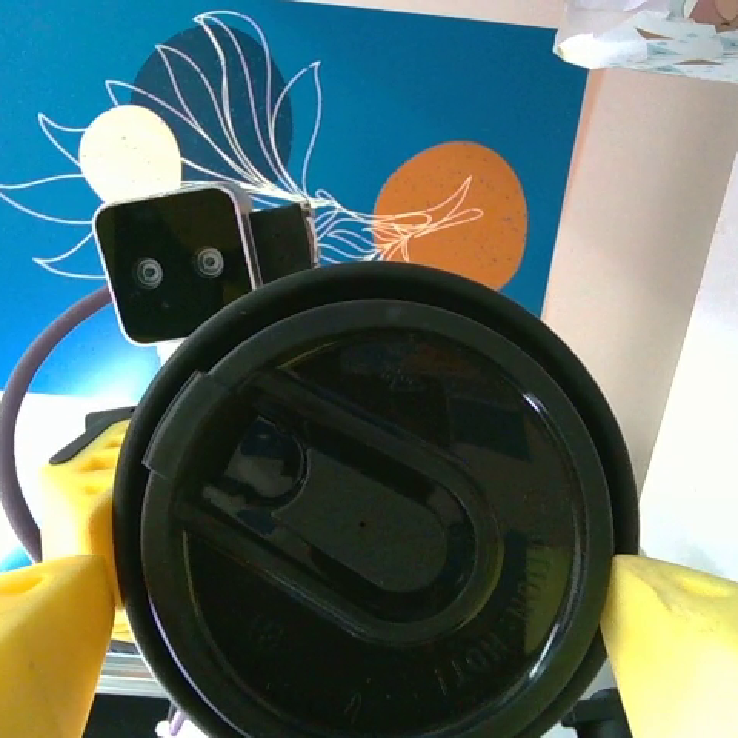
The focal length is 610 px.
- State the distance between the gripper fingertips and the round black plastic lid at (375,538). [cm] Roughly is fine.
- 1 cm.
